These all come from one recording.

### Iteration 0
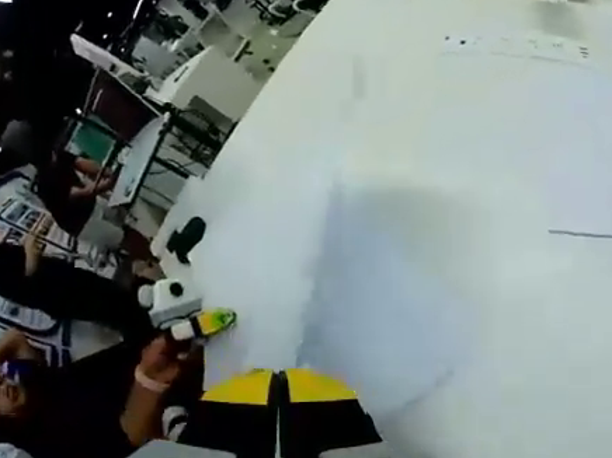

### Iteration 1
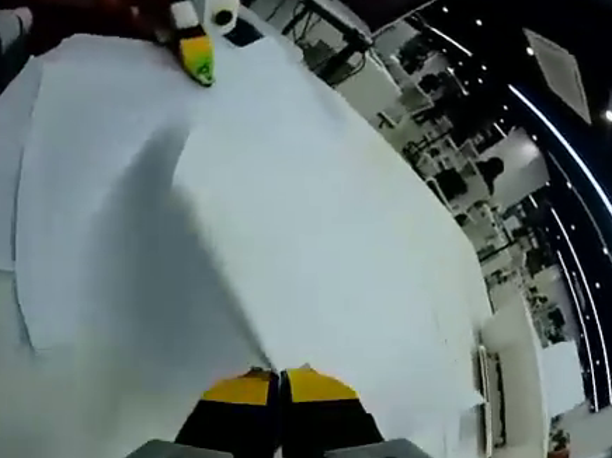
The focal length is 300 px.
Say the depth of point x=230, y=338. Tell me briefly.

In camera coordinates, point x=230, y=338 has a depth of 183mm.

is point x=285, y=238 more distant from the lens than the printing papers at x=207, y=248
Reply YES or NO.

YES

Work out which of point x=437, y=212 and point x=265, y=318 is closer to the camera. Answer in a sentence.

Between point x=265, y=318 and point x=437, y=212, the nearer to the camera turns out to be point x=265, y=318.

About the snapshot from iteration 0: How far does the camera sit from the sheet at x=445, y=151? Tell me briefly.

The depth of the sheet at x=445, y=151 is 296mm.

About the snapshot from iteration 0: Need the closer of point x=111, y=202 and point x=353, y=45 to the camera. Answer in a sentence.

Of point x=111, y=202 and point x=353, y=45, the lower depth value goes to point x=353, y=45.

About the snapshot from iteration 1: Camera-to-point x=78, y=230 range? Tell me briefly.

The photo places point x=78, y=230 at a depth of 140mm.

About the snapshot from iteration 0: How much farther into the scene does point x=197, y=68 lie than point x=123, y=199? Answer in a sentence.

Along the optical axis, point x=197, y=68 is offset behind point x=123, y=199 by 1008mm.

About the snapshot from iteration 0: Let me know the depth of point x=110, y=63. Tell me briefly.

Point x=110, y=63 lies at roughly 2362mm from the camera.

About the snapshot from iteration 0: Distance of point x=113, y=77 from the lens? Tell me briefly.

The distance from the camera to point x=113, y=77 is 548mm.

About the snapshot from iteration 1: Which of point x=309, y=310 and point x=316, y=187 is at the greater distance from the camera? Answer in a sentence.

When point x=309, y=310 and point x=316, y=187 are compared by camera distance, the farther is point x=316, y=187.

